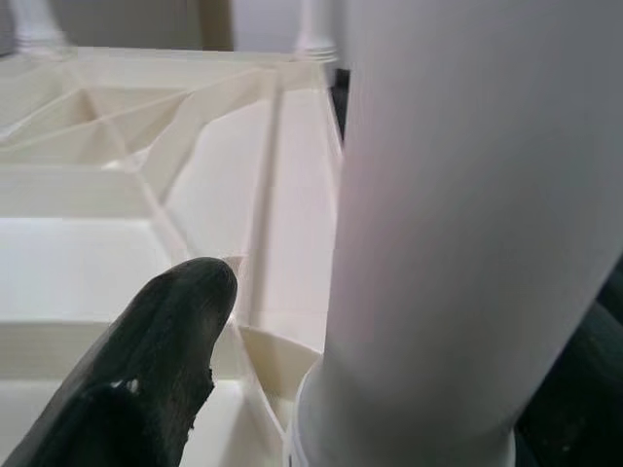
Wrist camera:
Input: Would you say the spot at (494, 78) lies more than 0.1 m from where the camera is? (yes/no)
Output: No.
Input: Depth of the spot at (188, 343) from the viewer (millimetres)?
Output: Approx. 69 mm.
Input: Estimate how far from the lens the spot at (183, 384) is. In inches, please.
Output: Approx. 2.6 in.
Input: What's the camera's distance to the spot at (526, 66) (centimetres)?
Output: Approx. 4.1 cm.
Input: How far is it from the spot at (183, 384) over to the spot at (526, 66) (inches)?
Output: Approx. 2.6 in.
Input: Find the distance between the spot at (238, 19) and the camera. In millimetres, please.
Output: Approx. 562 mm.
